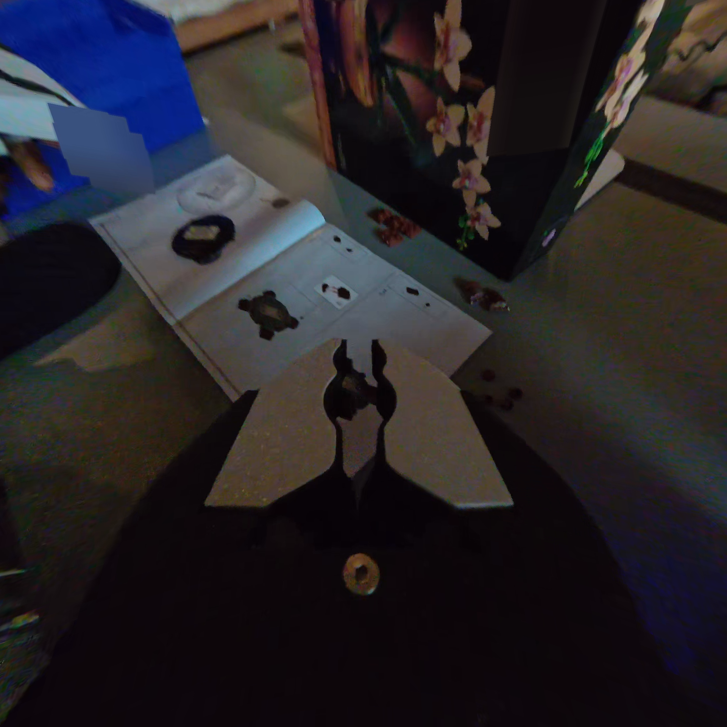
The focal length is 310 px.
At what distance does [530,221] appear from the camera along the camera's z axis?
209 mm

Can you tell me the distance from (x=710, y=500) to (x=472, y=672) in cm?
22.8

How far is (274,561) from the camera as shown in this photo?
0.166 ft

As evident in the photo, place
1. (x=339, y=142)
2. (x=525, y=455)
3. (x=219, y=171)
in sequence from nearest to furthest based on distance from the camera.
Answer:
(x=525, y=455) < (x=339, y=142) < (x=219, y=171)

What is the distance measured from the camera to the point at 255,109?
1.460 feet

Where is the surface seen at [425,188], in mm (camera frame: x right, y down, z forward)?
(54, -152, 264)

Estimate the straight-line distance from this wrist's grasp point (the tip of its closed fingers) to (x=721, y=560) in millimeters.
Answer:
219

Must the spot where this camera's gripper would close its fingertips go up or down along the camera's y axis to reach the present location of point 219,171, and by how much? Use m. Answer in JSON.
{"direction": "up", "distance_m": 0.223}

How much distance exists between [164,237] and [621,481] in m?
0.433

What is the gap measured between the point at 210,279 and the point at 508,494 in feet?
0.951

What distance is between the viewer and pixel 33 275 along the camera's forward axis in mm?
277

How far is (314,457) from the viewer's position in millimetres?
73

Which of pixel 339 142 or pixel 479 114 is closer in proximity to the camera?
pixel 479 114

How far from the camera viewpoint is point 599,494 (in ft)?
0.582

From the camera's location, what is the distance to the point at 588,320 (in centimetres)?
23.6

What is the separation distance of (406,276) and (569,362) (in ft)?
0.469

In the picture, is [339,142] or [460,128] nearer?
[460,128]

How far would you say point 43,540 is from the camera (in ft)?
0.605

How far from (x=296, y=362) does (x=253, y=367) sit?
5.53 inches

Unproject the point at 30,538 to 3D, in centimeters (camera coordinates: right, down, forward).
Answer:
(-20.3, 10.7, 18.5)

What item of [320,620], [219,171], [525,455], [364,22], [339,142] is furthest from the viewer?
[219,171]

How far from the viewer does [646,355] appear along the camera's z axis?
21.9cm

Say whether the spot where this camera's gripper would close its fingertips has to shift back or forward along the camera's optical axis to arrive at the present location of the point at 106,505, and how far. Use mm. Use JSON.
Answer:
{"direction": "forward", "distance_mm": 49}

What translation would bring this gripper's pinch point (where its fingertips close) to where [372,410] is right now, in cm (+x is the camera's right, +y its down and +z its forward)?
(0.8, 4.3, 6.8)

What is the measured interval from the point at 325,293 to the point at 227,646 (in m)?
0.246

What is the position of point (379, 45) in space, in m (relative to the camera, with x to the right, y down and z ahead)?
(0.011, -0.227, 0.218)

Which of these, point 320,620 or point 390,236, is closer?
point 320,620
